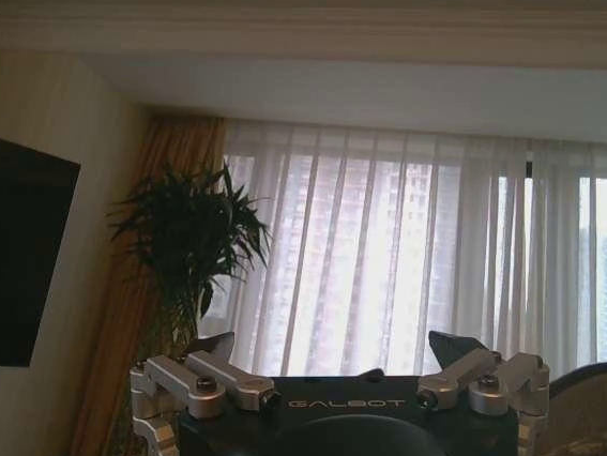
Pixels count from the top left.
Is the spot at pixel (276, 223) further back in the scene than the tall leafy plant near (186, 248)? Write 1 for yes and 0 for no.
1
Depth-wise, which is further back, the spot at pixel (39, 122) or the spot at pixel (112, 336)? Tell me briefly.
I'd go with the spot at pixel (112, 336).
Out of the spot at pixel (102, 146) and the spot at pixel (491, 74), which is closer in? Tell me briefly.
Looks like the spot at pixel (491, 74).
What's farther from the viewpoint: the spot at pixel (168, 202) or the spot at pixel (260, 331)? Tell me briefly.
The spot at pixel (260, 331) is deeper.
